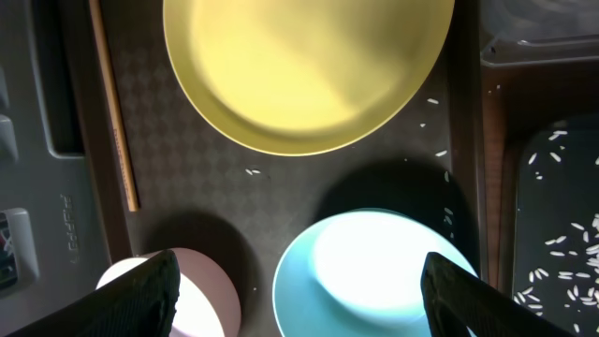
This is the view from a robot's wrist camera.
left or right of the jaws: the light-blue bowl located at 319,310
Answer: Right, that's it.
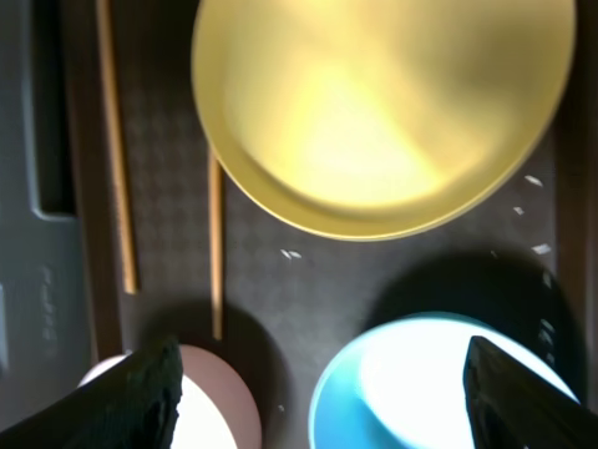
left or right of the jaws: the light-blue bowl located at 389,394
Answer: Right, that's it.
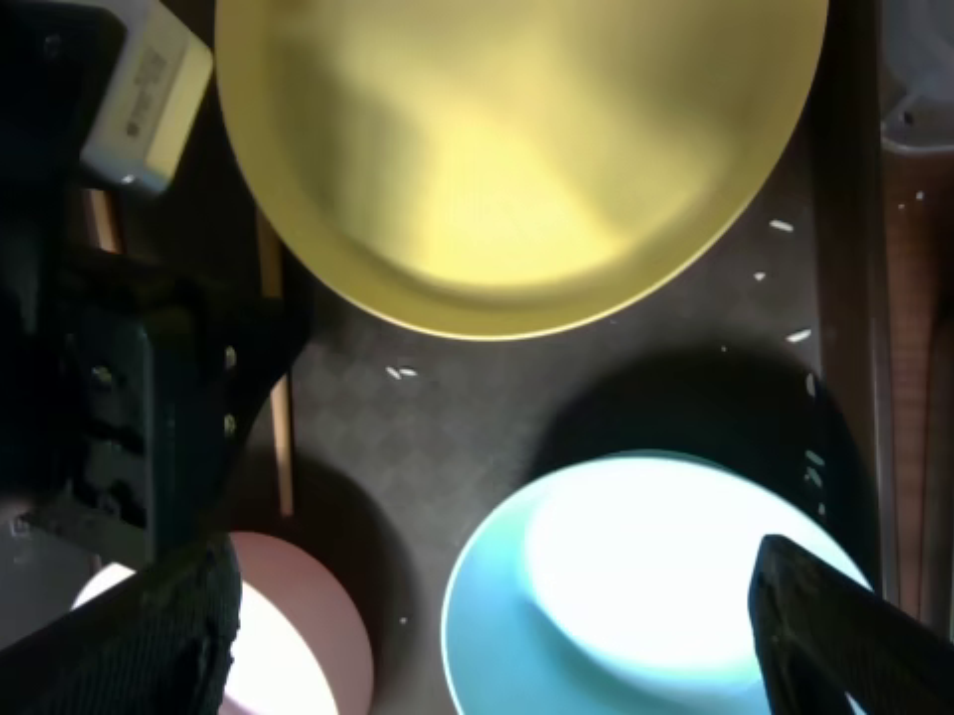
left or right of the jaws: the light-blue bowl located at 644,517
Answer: Right, that's it.
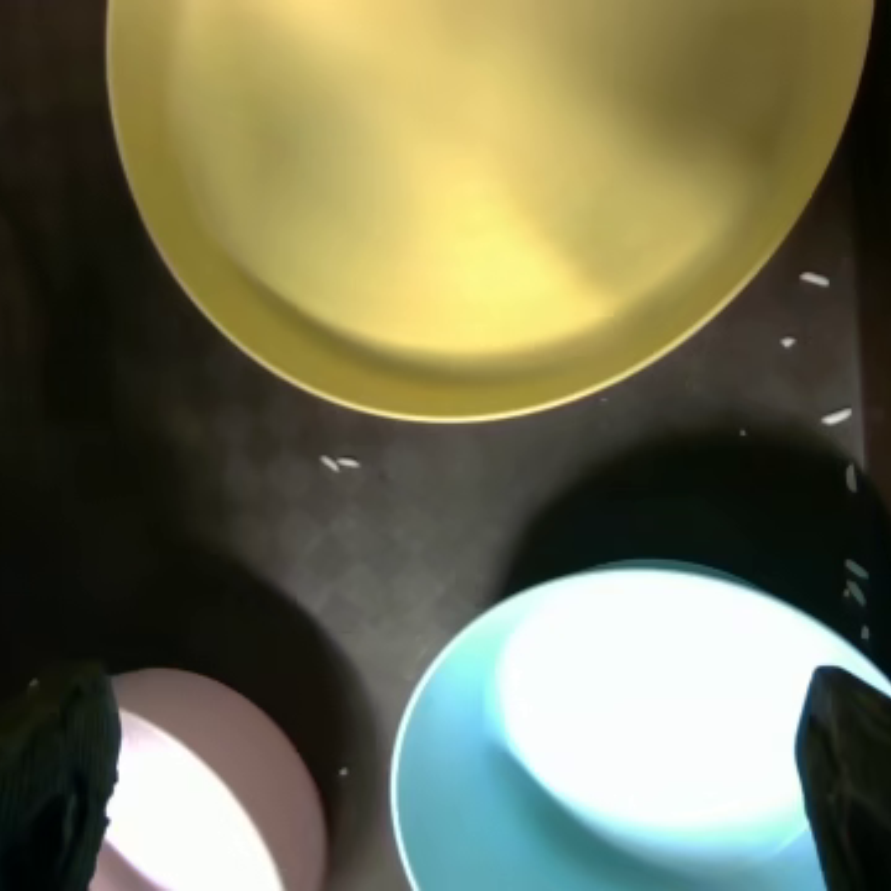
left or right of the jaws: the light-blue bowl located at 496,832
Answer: Right, that's it.
